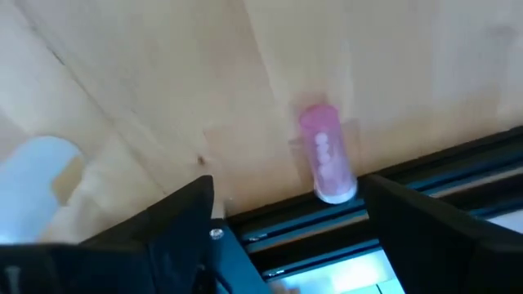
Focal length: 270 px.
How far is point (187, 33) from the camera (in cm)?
13.3
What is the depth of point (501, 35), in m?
0.151
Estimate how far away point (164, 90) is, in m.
0.148
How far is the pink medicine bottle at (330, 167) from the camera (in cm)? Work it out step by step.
Actual span ≈ 6.9 cm
Edges: (314, 105), (340, 202)
Apparent span = √((340 - 314)² + (202 - 105)²) = 100 px
Depth = focal length · actual span / apparent span = 270 · 6.9 / 100 = 18.6 cm
